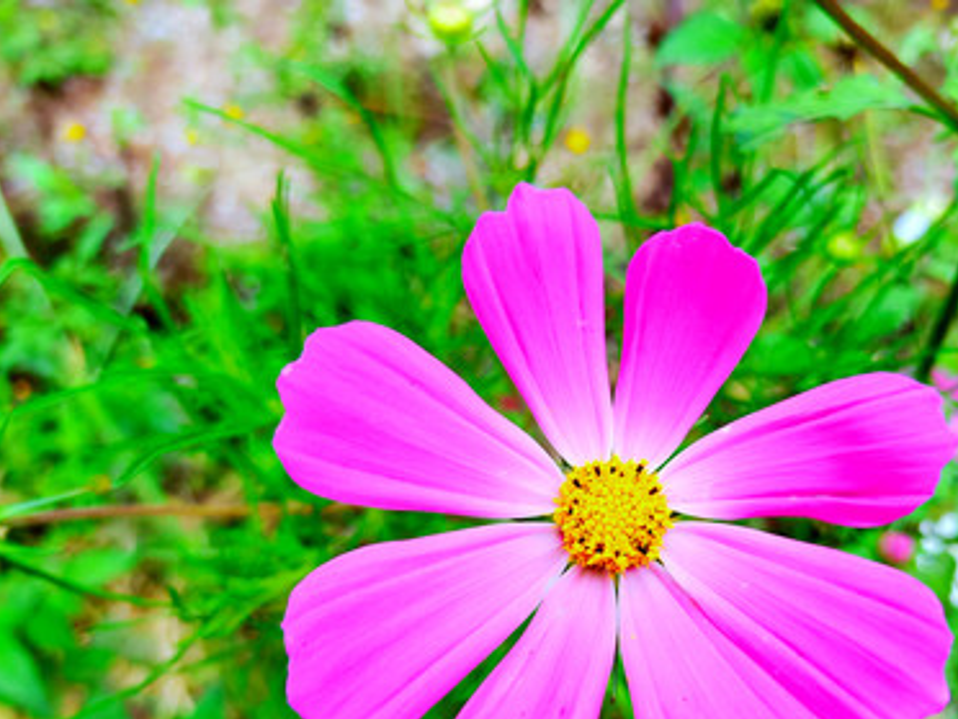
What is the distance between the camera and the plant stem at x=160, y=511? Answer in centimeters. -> 14.5 centimeters
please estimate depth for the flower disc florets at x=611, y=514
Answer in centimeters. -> 13.6 centimeters
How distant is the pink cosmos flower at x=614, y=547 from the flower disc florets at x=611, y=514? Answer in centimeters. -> 0.4 centimeters
